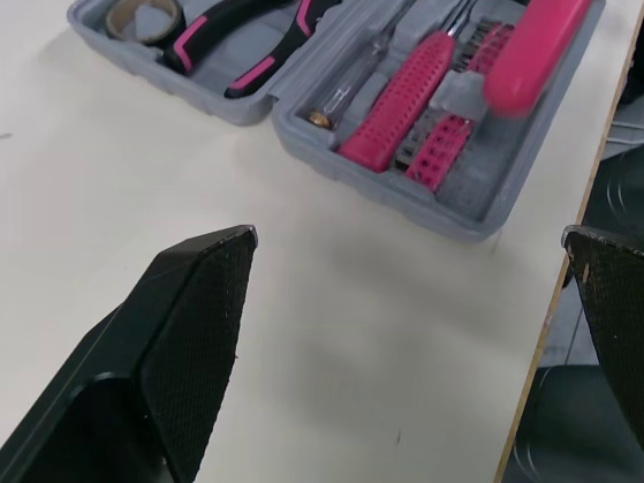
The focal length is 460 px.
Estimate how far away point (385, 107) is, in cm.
22.3
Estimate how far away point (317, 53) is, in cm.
23.7
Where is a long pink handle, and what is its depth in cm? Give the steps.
Pixel: (554, 15)
Endpoints: (527, 7), (574, 33)
Apparent size = sqrt((574 - 527)**2 + (33 - 7)**2) = 54 px
Actual size ~ 2.0 cm
Depth = focal length * actual size / apparent size = 460 * 2.0 / 54 = 17.0 cm
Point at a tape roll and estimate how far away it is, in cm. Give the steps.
Pixel: (121, 15)
Endpoints: (109, 9), (184, 25)
Apparent size = sqrt((184 - 109)**2 + (25 - 9)**2) = 77 px
Actual size ~ 4.3 cm
Depth = focal length * actual size / apparent size = 460 * 4.3 / 77 = 25.7 cm
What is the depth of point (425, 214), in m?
0.198
